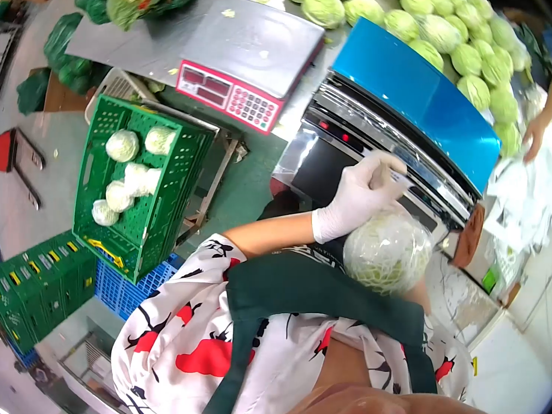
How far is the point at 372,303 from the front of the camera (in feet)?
0.720

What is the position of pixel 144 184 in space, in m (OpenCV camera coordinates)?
(-0.474, -0.085, 0.733)

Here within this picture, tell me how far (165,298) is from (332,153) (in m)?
0.439

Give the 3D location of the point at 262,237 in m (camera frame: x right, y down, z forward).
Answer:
(-0.020, 0.046, 0.342)

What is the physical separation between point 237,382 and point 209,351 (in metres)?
0.037

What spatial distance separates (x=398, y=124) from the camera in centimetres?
40.9

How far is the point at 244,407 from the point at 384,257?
0.211 meters

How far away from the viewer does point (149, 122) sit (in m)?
0.760

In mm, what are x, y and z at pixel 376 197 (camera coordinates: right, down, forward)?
(128, -13, 273)

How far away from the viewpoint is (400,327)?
19.6cm

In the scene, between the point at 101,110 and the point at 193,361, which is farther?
the point at 101,110

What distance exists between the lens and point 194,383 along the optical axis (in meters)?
0.136

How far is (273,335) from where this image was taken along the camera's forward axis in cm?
18.3

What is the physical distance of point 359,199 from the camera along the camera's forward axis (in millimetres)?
278

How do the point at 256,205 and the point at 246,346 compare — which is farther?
the point at 256,205

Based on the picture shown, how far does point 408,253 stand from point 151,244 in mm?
770

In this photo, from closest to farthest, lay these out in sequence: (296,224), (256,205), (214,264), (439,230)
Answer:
1. (214,264)
2. (296,224)
3. (439,230)
4. (256,205)

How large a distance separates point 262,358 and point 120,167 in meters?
0.966

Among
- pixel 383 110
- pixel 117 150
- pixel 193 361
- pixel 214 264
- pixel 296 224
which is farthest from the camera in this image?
pixel 117 150

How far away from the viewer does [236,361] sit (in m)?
0.157

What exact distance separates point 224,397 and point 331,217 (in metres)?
0.251

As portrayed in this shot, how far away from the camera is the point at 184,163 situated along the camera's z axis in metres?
0.679

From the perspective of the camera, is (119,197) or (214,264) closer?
(214,264)
